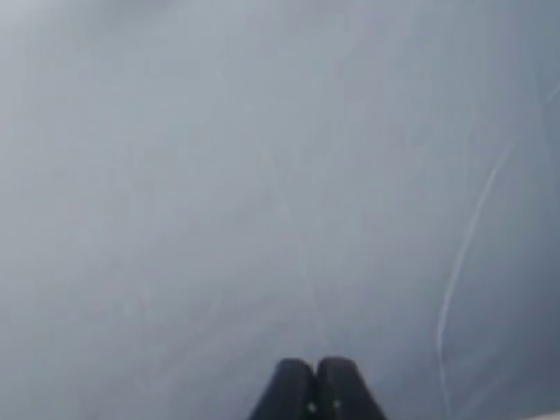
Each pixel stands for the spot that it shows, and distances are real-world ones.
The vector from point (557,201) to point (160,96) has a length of forty-nine centimetres.
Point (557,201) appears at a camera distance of eighty-two centimetres.
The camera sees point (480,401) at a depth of eighty-eight centimetres.
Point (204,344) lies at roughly eighty-seven centimetres from the camera.
